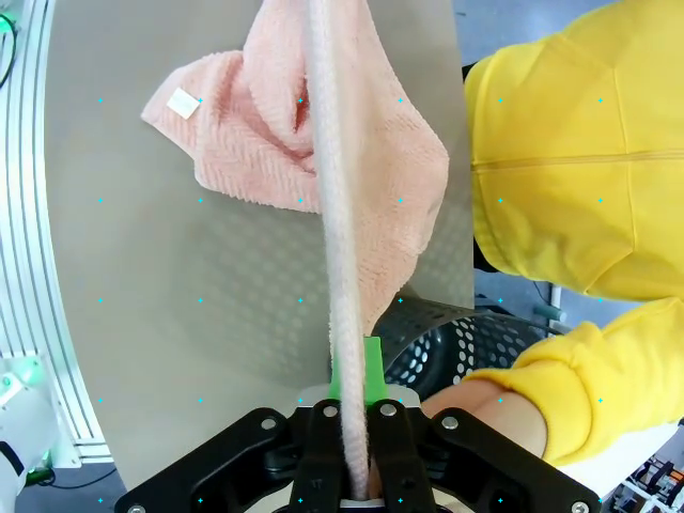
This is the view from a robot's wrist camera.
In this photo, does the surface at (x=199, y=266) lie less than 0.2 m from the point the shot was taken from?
no
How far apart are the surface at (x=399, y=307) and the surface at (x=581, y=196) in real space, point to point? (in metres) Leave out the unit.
0.262
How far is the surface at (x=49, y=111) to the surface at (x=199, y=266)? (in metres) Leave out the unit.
0.297
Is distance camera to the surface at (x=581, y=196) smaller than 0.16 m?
no
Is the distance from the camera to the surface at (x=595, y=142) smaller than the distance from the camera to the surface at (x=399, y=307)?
yes
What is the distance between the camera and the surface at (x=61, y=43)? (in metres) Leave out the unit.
0.353
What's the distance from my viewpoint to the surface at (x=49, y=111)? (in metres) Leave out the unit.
0.368
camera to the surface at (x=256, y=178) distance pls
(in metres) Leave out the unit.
0.436
